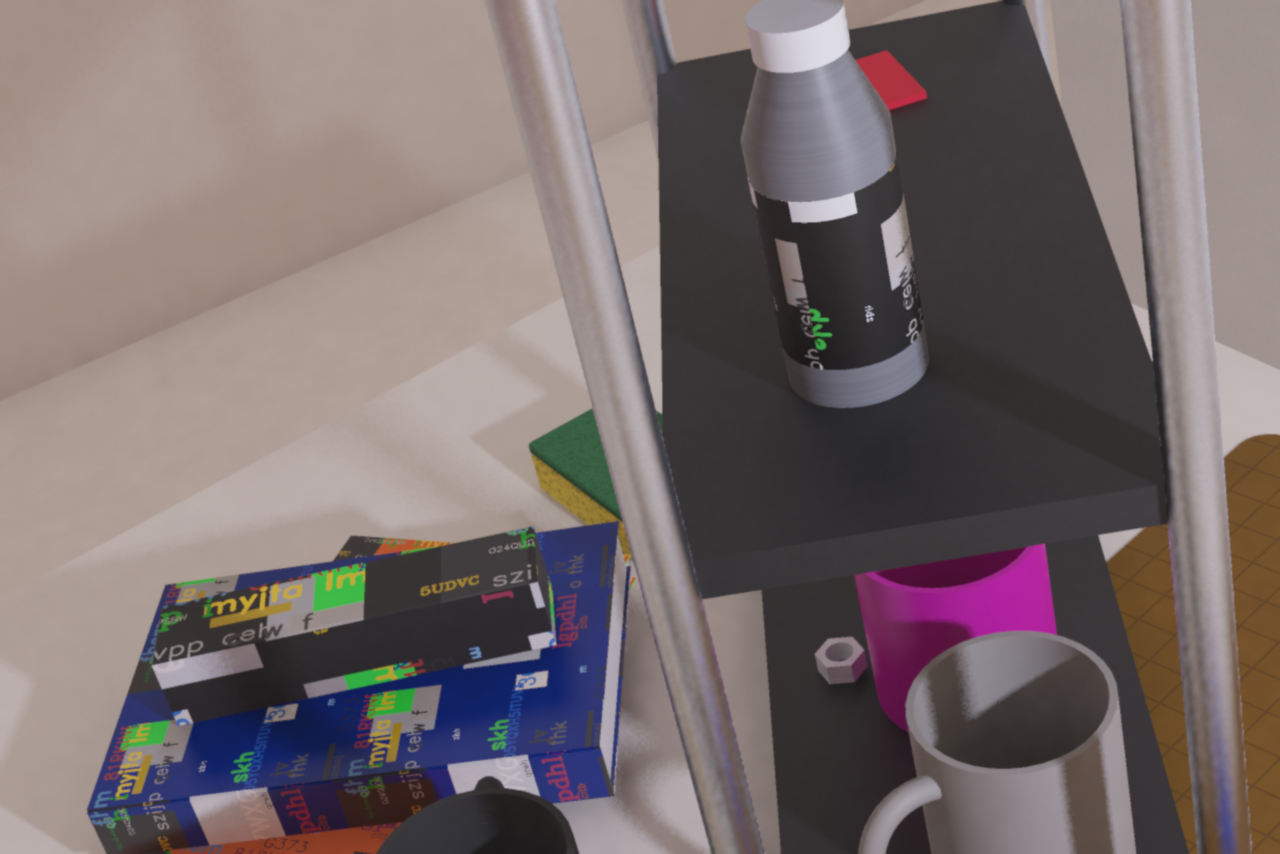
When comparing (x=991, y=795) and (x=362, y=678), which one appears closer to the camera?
(x=991, y=795)

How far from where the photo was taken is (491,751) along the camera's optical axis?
3.111ft

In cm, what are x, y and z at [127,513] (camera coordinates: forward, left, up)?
(280.6, 65.3, -11.0)

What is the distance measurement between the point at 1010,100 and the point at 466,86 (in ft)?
8.007

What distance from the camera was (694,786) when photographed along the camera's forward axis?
715 millimetres

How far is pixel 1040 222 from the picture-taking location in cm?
78.8

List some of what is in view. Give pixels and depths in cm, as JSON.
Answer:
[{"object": "nut", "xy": [844, 667], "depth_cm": 97.4}, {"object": "box", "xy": [355, 626], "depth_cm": 98.2}]

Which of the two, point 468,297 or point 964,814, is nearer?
point 964,814

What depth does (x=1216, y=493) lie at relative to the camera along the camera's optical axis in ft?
2.116

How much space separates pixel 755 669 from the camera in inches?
40.34

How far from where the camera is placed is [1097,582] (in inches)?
39.38

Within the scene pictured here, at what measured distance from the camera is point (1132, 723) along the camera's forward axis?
3.026 feet

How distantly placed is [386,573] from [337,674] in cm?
5.1

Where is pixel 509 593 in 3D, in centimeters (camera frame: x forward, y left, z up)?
(97.9, 5.8, -7.4)

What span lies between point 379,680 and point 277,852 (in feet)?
0.292

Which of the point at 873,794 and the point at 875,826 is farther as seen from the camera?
the point at 873,794

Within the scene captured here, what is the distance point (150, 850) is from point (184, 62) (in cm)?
219.7

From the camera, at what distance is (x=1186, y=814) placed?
89.5cm
